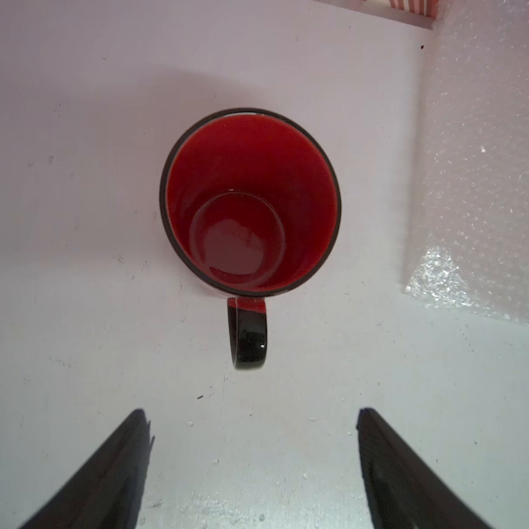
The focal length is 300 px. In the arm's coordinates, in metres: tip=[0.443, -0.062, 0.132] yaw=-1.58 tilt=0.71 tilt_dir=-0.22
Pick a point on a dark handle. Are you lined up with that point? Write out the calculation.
Dark handle: at (249, 337)
Where the gripper would land if lowered straight down: (221, 377)
Error right in the image ≈ 0.006 m
Error up in the image ≈ 0.027 m
Image right, in the arm's axes = (cos(yaw), sin(yaw)) = (cos(-1.58), sin(-1.58)) = (-0.009, -1.000)
Image up, in the arm's axes = (-sin(yaw), cos(yaw)) = (1.000, -0.009)
Move = error right × image right + error up × image up = 0.006 × (-0.009, -1.000) + 0.027 × (1.000, -0.009) = (0.027, -0.006) m
Goal = tip + move = (0.443, -0.062) + (0.027, -0.006) = (0.470, -0.068) m
Length of the move = √(0.027² + (-0.006)²) = 0.028 m
Lined up (within 0.02 m)? 0.028 ≥ 0.02, so no
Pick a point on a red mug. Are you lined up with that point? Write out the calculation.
Red mug: at (251, 202)
Where the gripper would land if lowered straight down: (221, 377)
Error right in the image ≈ 0.019 m
Error up in the image ≈ 0.119 m
Image right, in the arm's axes = (cos(yaw), sin(yaw)) = (cos(-1.58), sin(-1.58)) = (-0.009, -1.000)
Image up, in the arm's axes = (-sin(yaw), cos(yaw)) = (1.000, -0.009)
Move = error right × image right + error up × image up = 0.019 × (-0.009, -1.000) + 0.119 × (1.000, -0.009) = (0.119, -0.020) m
Goal = tip + move = (0.443, -0.062) + (0.119, -0.020) = (0.562, -0.082) m
Length of the move = √(0.119² + (-0.020)²) = 0.121 m
Lined up (within 0.02 m)? 0.121 ≥ 0.02, so no
